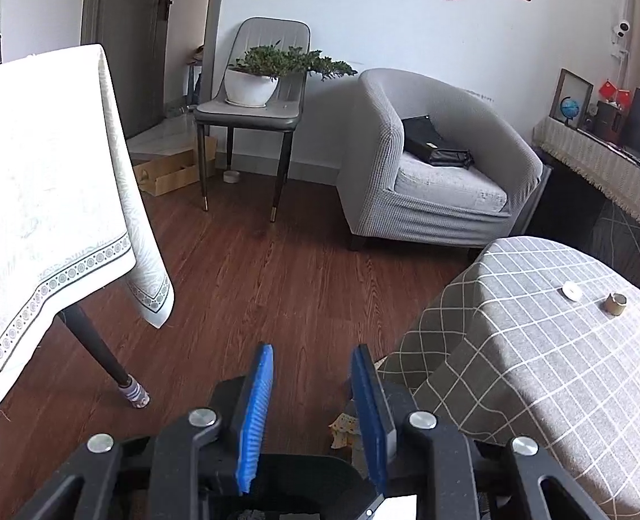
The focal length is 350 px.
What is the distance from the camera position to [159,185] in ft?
4.728

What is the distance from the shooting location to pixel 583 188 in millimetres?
1395

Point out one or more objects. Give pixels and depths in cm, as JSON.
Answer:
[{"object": "armchair", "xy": [438, 162], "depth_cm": 124.6}, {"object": "grey checked round table", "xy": [567, 371], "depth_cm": 26.9}, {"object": "plant", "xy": [256, 78], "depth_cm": 119.0}]

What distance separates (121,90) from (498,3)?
91.30 inches

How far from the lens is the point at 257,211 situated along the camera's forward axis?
1.464 metres

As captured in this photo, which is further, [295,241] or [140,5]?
[140,5]

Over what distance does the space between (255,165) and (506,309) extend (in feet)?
5.350

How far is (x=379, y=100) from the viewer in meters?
1.050

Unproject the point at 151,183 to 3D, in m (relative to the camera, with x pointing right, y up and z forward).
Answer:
(-0.780, 0.357, 1.448)

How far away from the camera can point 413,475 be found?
0.204 feet

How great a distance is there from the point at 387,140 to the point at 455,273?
0.631 meters

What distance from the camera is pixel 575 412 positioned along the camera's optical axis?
22.7cm

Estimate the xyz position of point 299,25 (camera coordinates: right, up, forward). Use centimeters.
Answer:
(-8.9, 108.0, 133.0)

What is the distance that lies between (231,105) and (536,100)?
60.57 inches

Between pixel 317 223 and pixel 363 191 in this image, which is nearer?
pixel 363 191

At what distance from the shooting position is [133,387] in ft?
2.092

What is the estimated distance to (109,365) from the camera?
0.558m

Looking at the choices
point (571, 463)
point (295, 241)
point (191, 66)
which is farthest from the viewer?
point (191, 66)
